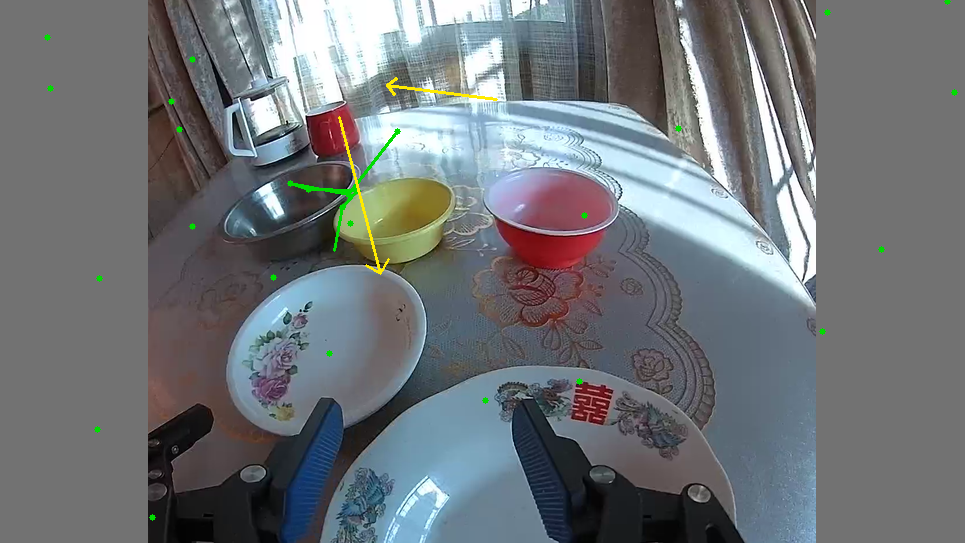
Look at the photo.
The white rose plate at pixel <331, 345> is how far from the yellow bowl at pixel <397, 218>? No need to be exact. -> 17 centimeters.
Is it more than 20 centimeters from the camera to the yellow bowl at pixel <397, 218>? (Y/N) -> Y.
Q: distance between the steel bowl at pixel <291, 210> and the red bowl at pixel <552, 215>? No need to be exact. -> 31 centimeters.
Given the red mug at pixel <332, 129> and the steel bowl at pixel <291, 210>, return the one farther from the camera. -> The red mug.
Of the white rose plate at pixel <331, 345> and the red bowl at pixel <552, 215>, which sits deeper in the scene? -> The red bowl.
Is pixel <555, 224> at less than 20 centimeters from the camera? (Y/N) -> N.
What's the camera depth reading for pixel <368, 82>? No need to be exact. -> 95 centimeters.
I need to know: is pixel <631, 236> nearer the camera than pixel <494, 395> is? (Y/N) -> N.
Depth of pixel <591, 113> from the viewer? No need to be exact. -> 67 centimeters.
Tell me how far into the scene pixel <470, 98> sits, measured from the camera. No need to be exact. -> 96 centimeters.
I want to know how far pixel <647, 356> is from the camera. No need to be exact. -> 23 centimeters.
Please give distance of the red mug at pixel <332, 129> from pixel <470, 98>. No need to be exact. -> 55 centimeters.
